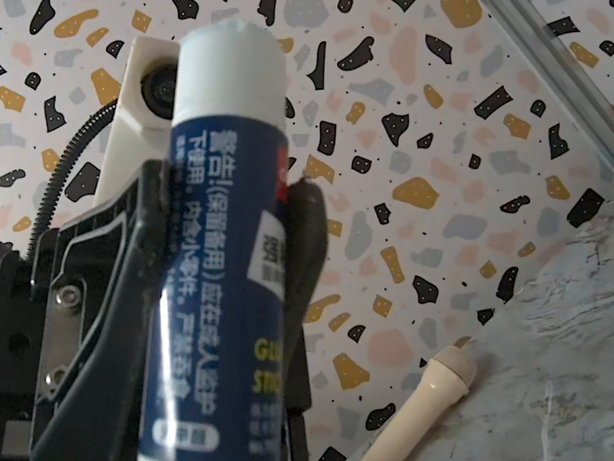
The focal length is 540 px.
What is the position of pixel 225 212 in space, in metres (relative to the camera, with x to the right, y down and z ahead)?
(-0.015, -0.003, 0.094)

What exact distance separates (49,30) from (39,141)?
147 mm

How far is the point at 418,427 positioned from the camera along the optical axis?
642 mm

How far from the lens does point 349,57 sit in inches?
30.65

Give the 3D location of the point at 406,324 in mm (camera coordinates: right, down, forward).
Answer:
(131, 122, 808)

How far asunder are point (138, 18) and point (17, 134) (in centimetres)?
22.8

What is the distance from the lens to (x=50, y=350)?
13.8cm

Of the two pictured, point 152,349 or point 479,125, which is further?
point 479,125

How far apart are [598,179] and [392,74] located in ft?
1.070

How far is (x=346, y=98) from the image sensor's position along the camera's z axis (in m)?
0.780

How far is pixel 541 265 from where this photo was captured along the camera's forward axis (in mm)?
848

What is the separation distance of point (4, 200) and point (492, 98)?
27.57 inches

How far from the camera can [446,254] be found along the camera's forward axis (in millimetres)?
819

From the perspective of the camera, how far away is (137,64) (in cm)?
18.2

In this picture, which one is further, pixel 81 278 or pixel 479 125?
pixel 479 125

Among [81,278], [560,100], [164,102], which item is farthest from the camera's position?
[560,100]

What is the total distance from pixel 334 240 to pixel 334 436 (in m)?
0.257

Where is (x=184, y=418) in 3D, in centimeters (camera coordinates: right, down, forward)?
(-2.0, 2.8, 8.6)

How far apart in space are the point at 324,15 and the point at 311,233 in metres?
0.723

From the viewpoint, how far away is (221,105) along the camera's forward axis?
0.329 feet

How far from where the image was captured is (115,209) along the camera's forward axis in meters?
0.118

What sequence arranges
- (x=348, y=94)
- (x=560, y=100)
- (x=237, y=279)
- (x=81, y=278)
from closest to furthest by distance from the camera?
(x=237, y=279), (x=81, y=278), (x=348, y=94), (x=560, y=100)

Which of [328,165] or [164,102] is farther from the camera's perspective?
[328,165]
